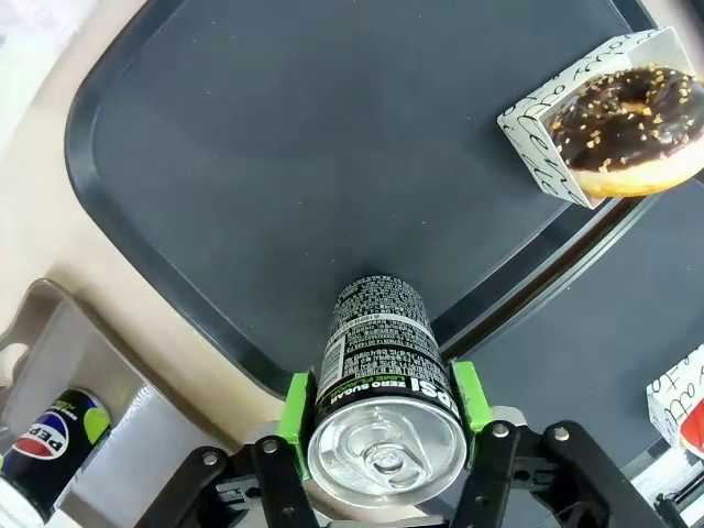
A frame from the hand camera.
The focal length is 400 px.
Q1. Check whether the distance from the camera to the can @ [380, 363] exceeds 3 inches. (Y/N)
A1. Y

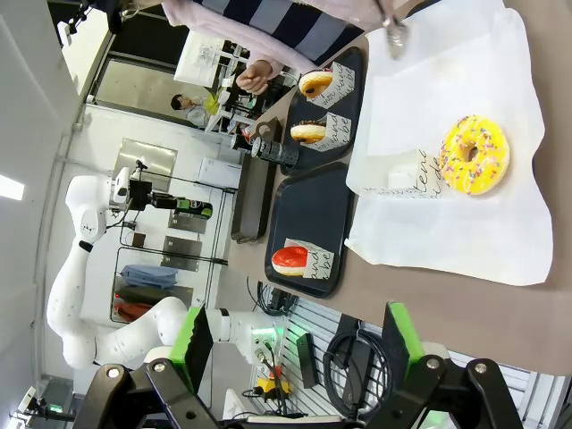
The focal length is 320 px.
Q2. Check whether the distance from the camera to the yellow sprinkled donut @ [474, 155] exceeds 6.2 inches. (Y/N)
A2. Y

